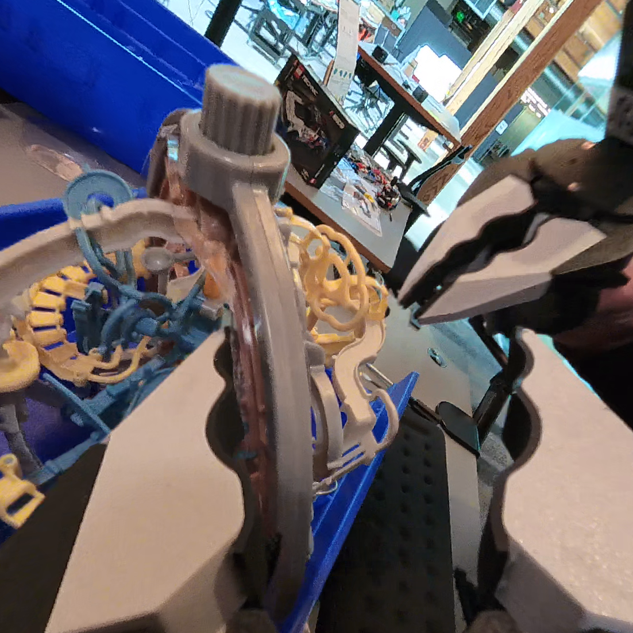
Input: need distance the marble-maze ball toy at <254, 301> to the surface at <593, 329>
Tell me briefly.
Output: That's roughly 25.8 centimeters.
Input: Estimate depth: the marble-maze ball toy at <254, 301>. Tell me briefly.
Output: About 12.3 centimeters from the camera.
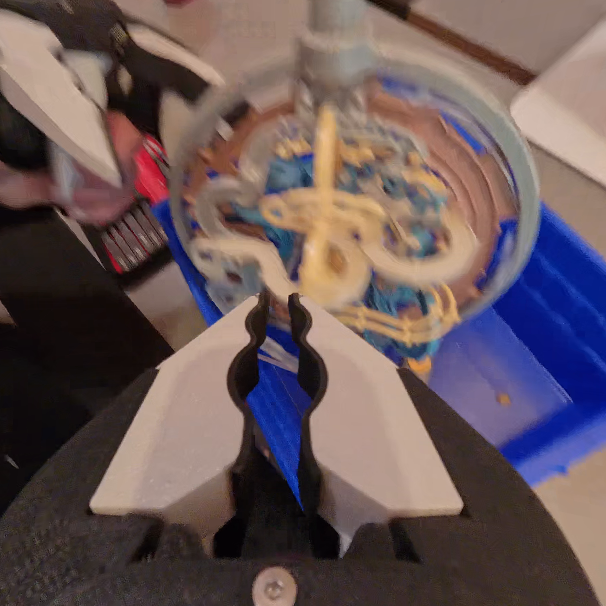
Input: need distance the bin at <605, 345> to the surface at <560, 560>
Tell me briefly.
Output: That's roughly 23.9 centimeters.
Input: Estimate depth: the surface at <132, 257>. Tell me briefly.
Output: About 38.5 centimeters from the camera.
